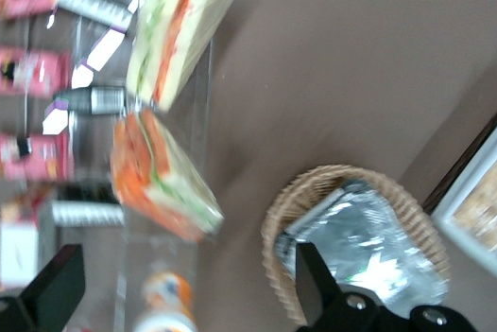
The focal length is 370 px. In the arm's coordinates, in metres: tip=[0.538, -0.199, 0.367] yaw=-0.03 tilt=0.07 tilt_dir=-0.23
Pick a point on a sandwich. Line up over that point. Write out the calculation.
Sandwich: at (178, 37)
Where the gripper would land: (191, 121)
Gap right in the picture ≈ -0.009 m
Gap up in the picture ≈ 0.101 m
Picture right, in the arm's axes = (cos(yaw), sin(yaw)) = (cos(-0.03), sin(-0.03)) = (1.000, -0.030)
Picture up, in the arm's axes = (-sin(yaw), cos(yaw)) = (0.030, 1.000)
Move = gap right * picture right + gap up * picture up = -0.009 * (1.000, -0.030) + 0.101 * (0.030, 1.000) = (-0.006, 0.101) m
New position = tip + move = (0.538, -0.199) + (-0.006, 0.101) = (0.532, -0.098) m
Distance to move = sqrt((-0.006)^2 + 0.101^2) = 0.101 m
Lined up to begin with (within 0.02 m)? 0.101 >= 0.02, so no
